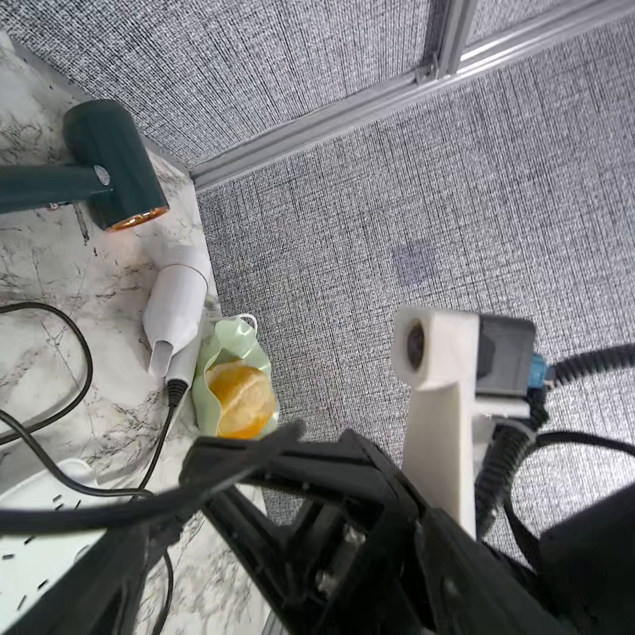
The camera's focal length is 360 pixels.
Prompt: How much farther forward along the tool axis is the power strip @ [7, 554] than the fingertips? I need it in centimeters. Answer in a sentence.
Response: The along-axis distance from the fingertips to the power strip @ [7, 554] works out to 7.0 centimeters.

Prompt: What left-right and up-down translation of the end effector aligns it with the power strip @ [7, 554], leaving depth alone? I need it in centimeters. Answer in a sentence.
Response: Pointing the fingers straight at the power strip @ [7, 554] calls for a shift of 16.4 centimeters left and 12.4 centimeters down.

